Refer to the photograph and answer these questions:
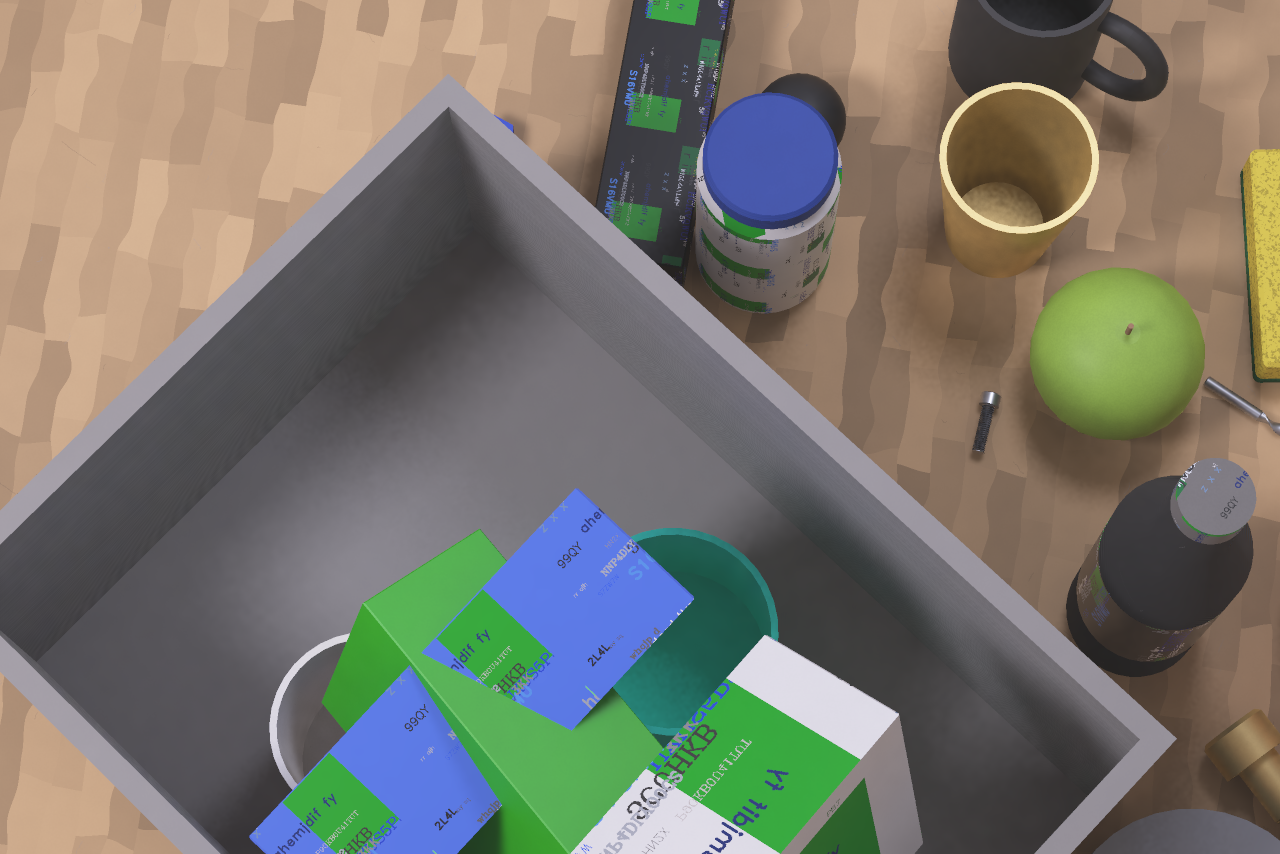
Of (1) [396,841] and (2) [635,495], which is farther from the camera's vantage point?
(2) [635,495]

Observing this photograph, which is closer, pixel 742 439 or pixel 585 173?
pixel 742 439

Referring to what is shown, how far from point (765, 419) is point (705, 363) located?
0.034 meters

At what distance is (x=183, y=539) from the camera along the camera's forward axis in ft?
4.741

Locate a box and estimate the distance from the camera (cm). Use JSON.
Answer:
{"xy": [508, 645], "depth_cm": 122.9}

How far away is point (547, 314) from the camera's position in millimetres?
1469

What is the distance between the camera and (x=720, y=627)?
56.23 inches

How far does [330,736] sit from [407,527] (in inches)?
3.97

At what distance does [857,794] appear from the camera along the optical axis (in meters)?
1.202

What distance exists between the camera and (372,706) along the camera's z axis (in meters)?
1.226

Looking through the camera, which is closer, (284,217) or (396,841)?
(396,841)

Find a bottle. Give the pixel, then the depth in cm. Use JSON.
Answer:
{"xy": [1164, 568], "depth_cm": 126.7}

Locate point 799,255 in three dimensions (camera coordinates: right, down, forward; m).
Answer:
(0.069, -0.074, 1.388)

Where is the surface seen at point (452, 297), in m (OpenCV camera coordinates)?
(-0.086, -0.060, 1.471)

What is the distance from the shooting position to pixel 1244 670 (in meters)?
1.428

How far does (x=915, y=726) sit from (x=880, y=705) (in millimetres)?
221

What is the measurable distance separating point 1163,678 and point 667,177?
0.316 meters

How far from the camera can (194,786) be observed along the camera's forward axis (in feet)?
4.652

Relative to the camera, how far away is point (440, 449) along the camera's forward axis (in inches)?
57.24
